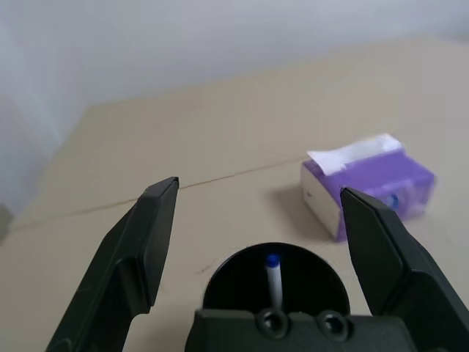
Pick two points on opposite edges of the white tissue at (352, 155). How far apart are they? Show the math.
Real size ~ 10.8 cm
Endpoints: (317, 163), (401, 144)
Size in pixels = sqrt((401 - 317)**2 + (163 - 144)**2) = 86 px
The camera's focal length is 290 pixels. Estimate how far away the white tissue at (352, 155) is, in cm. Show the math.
Distance = focal length * real size / size in pixels = 290 * 10.8 / 86 = 36.4 cm
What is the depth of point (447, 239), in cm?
31.3
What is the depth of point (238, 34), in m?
0.950
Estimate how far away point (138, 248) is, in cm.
8.2
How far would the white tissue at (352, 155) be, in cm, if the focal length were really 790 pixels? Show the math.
Distance = focal length * real size / size in pixels = 790 * 10.8 / 86 = 99.2 cm
